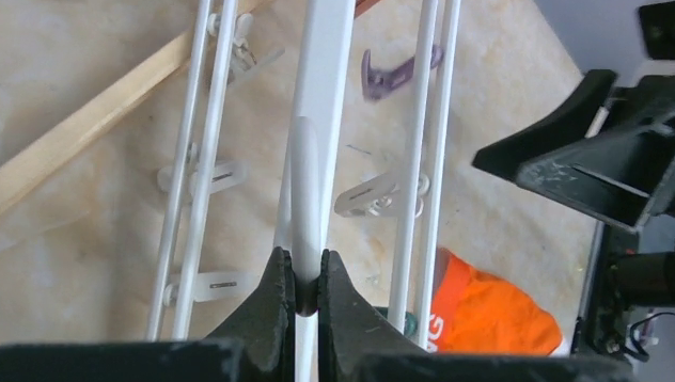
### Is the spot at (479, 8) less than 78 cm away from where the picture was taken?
Yes.

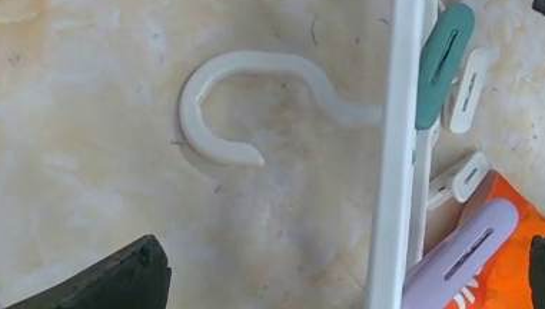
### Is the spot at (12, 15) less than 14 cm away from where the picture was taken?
No.

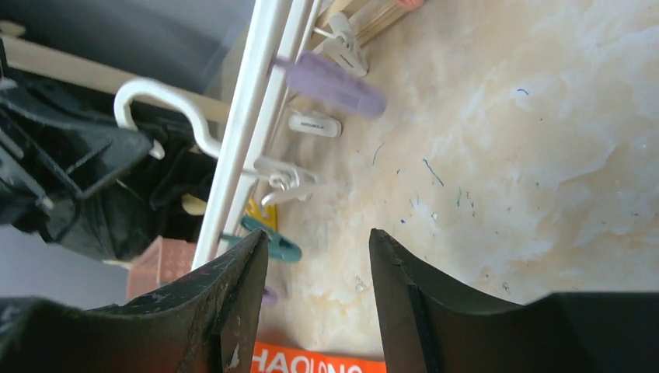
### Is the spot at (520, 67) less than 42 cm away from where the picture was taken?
Yes.

